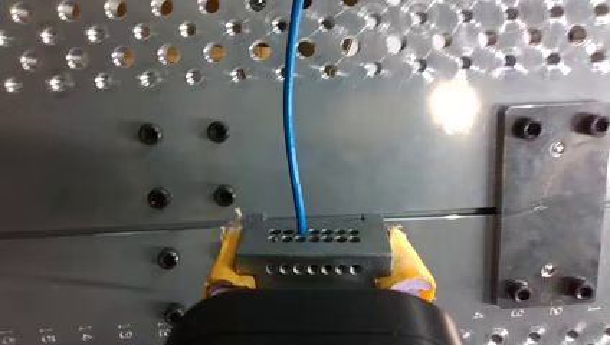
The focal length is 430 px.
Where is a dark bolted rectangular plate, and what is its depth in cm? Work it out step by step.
Pixel: (550, 200)
Endpoints: (548, 305), (553, 103)
Span in the image = √((553 - 548)² + (305 - 103)²) = 202 px
Real span ≈ 9.9 cm
Depth = focal length · real span / span in the image = 430 · 9.9 / 202 = 21.1 cm
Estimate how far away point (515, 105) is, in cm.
19.8
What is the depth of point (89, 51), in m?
0.19
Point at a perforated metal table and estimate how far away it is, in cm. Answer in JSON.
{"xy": [87, 163], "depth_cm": 20.1}
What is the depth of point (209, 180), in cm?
20.4
